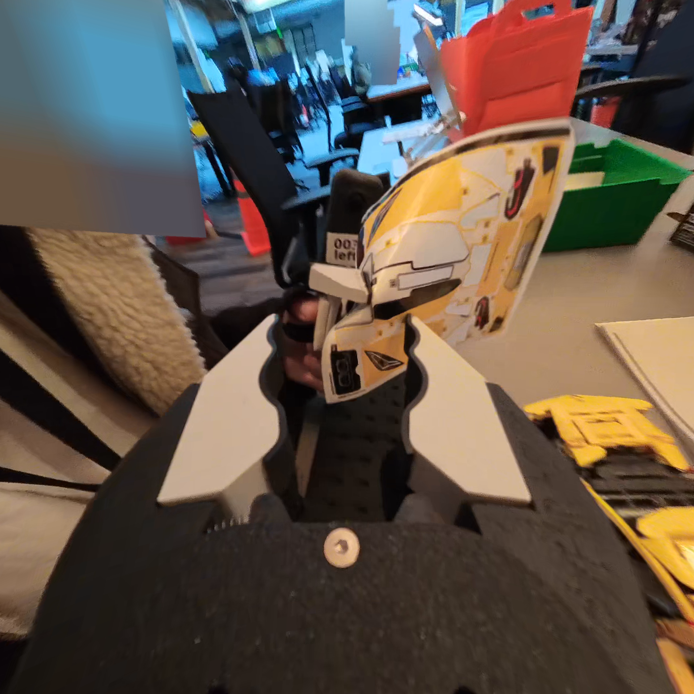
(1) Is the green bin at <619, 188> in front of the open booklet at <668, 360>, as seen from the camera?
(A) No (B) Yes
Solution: A
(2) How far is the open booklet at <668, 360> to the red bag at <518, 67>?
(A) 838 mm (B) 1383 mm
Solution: A
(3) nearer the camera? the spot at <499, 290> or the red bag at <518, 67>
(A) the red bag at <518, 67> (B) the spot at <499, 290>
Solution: B
